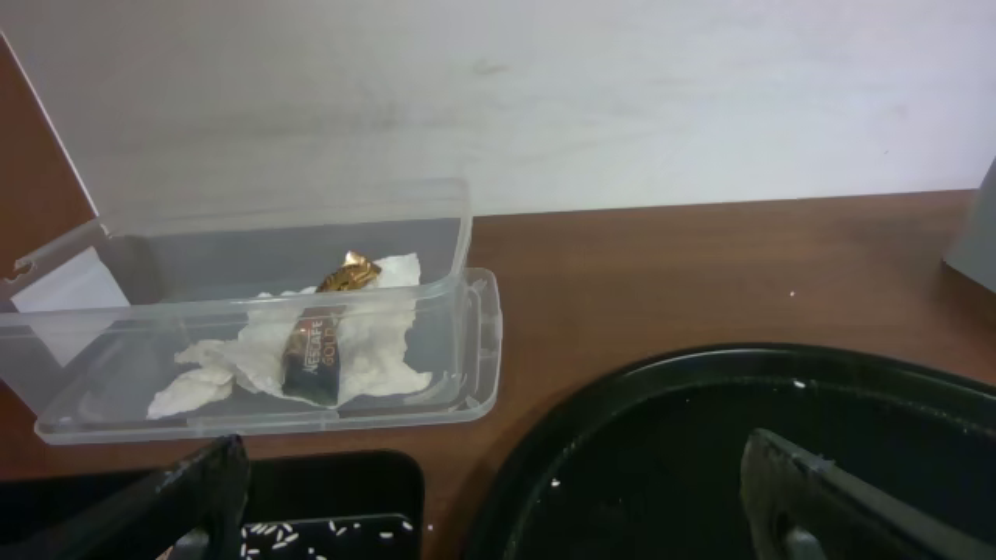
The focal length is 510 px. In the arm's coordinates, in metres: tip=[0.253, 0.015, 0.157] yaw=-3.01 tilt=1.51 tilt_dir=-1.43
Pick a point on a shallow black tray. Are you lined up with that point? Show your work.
Shallow black tray: at (327, 498)
Where the gripper would land, going straight down: below the image
Gap right in the image ≈ -0.103 m
Gap up in the image ≈ 0.109 m
Image right, in the arm's axes = (cos(yaw), sin(yaw)) = (cos(-3.01), sin(-3.01)) = (-0.991, -0.131)
Image up, in the arm's axes = (-sin(yaw), cos(yaw)) = (0.131, -0.991)
Move = gap right × image right + gap up × image up = -0.103 × (-0.991, -0.131) + 0.109 × (0.131, -0.991) = (0.116, -0.095) m
Target = tip + move = (0.253, 0.015) + (0.116, -0.095) = (0.369, -0.080) m
Distance to move = √(0.116² + (-0.095)²) = 0.150 m
Lined up (within 0.02 m)? 0.150 ≥ 0.02, so no
